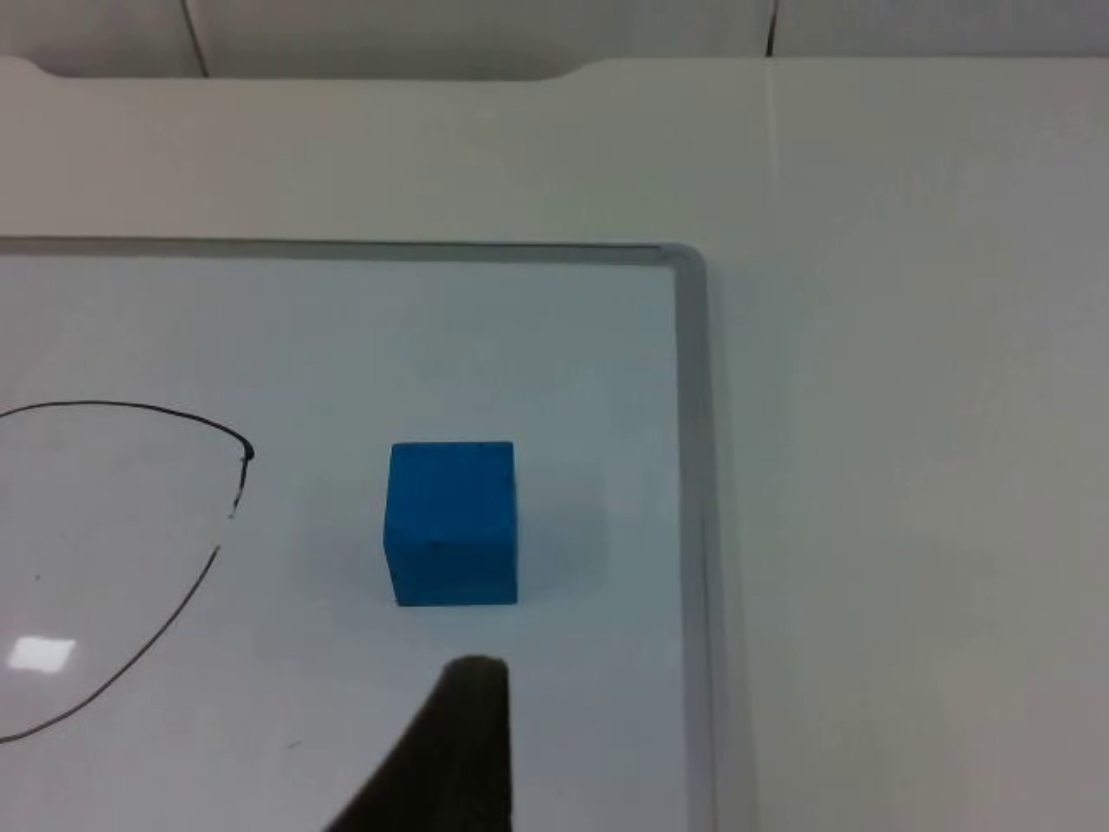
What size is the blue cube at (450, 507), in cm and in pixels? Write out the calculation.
Actual size ~ 6.6 cm
Edges: (450, 442), (450, 605)
Size in pixels = 605 - 442 = 163 px
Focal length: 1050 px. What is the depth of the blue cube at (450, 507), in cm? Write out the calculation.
Depth = focal length * actual size / size in pixels = 1050 * 6.6 / 163 = 42.5 cm
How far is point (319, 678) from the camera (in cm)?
41.5
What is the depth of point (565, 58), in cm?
72.1
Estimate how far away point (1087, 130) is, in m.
0.608
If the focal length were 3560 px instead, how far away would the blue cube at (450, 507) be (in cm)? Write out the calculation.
Depth = focal length * actual size / size in pixels = 3560 * 6.6 / 163 = 144.1 cm
